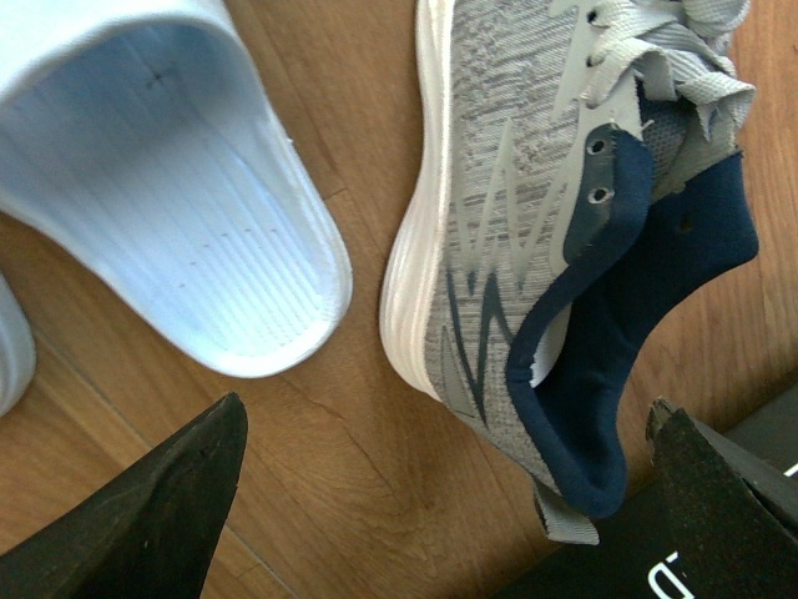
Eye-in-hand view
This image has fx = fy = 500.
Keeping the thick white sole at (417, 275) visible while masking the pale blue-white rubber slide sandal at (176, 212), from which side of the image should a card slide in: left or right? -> left
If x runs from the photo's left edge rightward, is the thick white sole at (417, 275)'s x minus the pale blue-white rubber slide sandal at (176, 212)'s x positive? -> yes
